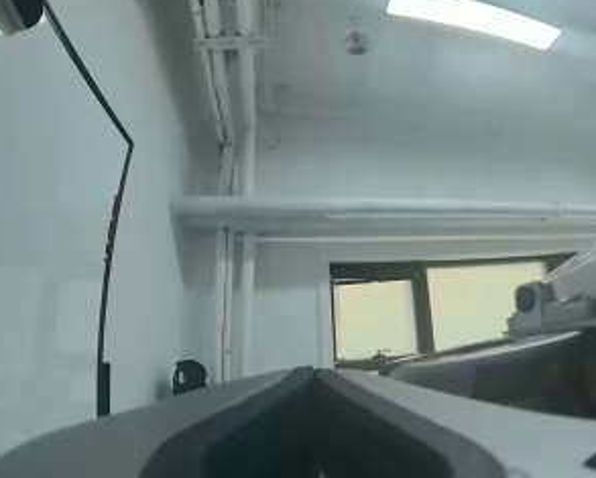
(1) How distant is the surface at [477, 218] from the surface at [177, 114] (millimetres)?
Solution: 2461 millimetres.
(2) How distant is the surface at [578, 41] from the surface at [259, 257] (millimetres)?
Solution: 3674 millimetres.
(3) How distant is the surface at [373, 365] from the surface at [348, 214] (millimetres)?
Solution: 1405 millimetres.
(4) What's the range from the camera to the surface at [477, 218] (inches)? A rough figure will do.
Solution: 88 inches.
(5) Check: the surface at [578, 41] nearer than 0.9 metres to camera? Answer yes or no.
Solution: No.
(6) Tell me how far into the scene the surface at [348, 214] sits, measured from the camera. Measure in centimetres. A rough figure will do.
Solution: 213 centimetres.
